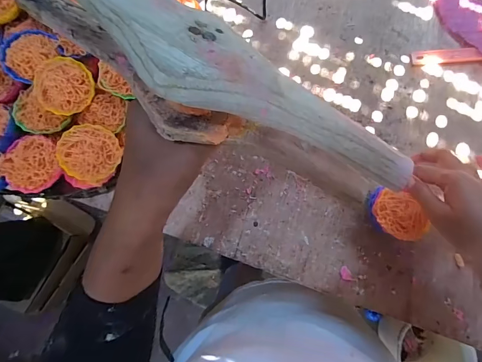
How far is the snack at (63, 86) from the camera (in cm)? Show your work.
Edges: (32, 86), (95, 86)
Physical size ≈ 6.9 cm
Apparent size = 95 - 32 = 63 px
Focal length ≈ 330 px
Depth = focal length · physical size / apparent size = 330 · 6.9 / 63 = 36.1 cm
